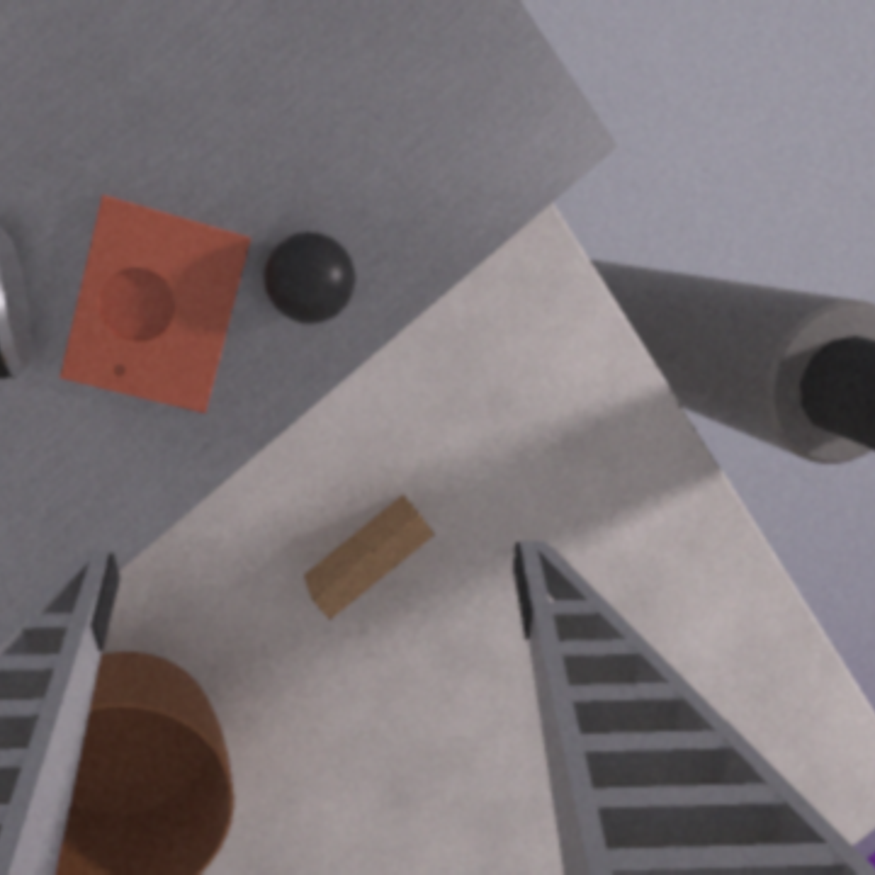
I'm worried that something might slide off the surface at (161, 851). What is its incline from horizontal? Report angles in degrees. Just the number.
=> 85
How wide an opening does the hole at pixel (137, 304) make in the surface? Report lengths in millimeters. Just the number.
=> 35
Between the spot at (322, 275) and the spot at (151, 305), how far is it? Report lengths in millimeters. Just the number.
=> 87
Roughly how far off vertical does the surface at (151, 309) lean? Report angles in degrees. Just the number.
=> 90
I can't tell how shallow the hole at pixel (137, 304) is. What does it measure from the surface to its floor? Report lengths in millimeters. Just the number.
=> 8
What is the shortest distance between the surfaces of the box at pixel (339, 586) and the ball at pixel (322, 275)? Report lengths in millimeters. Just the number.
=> 104
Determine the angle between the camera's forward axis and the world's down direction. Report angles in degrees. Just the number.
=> 20
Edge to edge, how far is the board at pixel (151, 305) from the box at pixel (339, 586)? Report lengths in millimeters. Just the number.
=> 101
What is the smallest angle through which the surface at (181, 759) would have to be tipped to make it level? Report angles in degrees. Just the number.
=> 0
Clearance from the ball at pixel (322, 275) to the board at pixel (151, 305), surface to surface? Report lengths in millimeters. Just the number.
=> 11
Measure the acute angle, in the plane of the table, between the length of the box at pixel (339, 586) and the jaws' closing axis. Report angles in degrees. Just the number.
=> 36
